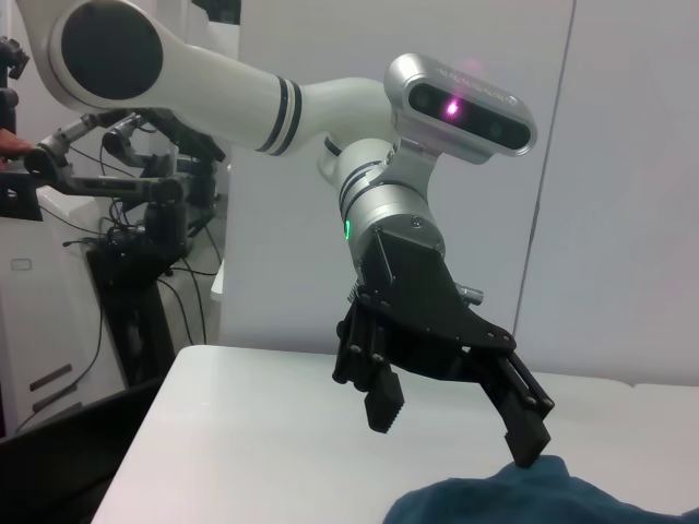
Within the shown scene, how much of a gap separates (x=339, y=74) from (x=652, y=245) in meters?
0.467

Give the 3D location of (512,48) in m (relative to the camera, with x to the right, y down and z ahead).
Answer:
(0.185, -0.255, 0.791)

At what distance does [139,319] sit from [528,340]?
49.72 inches

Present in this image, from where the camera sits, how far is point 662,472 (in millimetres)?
641

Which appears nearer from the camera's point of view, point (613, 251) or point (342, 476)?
point (342, 476)

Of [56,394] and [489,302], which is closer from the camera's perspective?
[489,302]

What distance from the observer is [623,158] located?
844 mm

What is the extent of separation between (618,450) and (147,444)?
1.517ft

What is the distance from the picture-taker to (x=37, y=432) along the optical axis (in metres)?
0.633

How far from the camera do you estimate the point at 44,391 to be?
177.1 cm

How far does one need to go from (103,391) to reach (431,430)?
1397 millimetres

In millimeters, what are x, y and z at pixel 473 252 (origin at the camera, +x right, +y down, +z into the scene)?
(154, -14, 874)

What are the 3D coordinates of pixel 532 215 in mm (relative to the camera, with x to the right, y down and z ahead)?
(229, -62, 863)

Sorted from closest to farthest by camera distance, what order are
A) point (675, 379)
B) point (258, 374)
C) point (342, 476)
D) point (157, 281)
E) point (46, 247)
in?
point (342, 476) → point (258, 374) → point (675, 379) → point (46, 247) → point (157, 281)

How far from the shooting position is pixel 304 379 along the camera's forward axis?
77.9 centimetres

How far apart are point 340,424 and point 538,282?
36.3cm

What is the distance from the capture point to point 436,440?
2.163 feet

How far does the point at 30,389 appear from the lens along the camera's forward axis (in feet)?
5.756

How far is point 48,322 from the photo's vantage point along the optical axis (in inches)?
67.75

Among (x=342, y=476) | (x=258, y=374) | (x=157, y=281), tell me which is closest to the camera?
(x=342, y=476)

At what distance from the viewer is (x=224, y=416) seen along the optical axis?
66.9 cm

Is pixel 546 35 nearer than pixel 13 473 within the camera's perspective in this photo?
No

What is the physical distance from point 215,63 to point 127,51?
63mm
